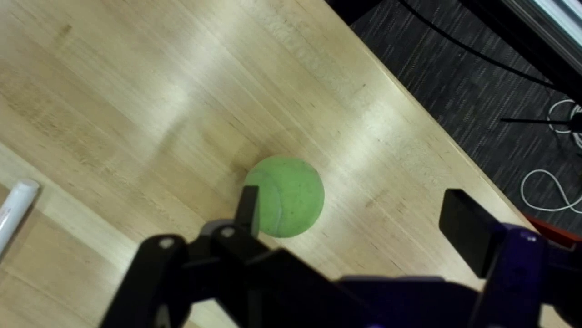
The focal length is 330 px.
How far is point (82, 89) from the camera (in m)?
0.259
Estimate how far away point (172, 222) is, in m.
0.284
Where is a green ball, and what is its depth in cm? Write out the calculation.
Position in the image: (285, 178)
Endpoints: (274, 156), (300, 233)
Span in pixels = sqrt((300 - 274)^2 + (233 - 156)^2) = 81 px
Actual span ≈ 6.1 cm
Distance = focal length * actual span / span in pixels = 330 * 6.1 / 81 = 24.9 cm
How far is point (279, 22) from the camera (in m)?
0.272
